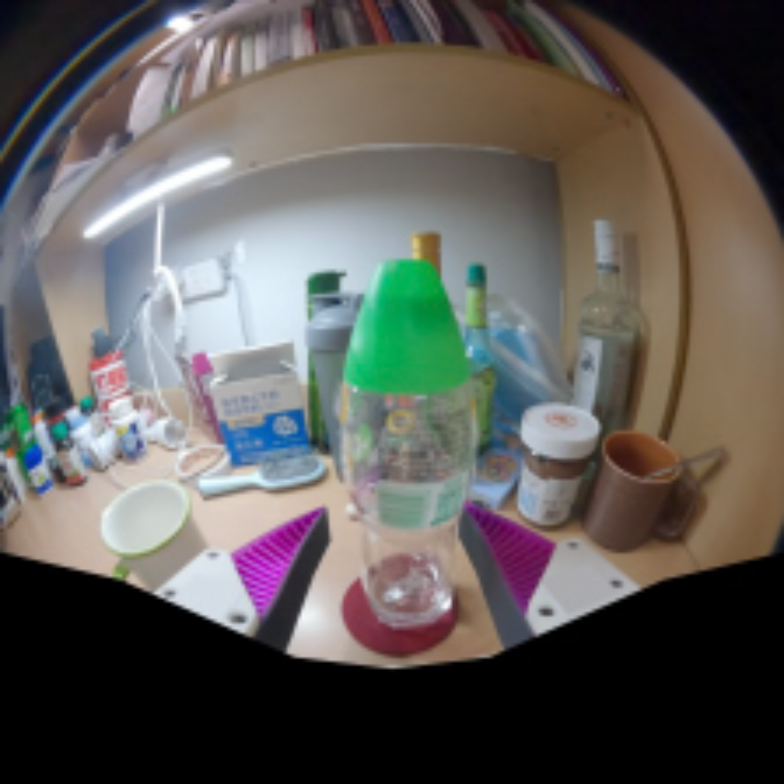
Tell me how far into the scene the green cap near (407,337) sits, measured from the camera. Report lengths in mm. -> Approximately 110 mm
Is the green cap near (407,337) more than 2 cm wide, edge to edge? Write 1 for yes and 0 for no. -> 1
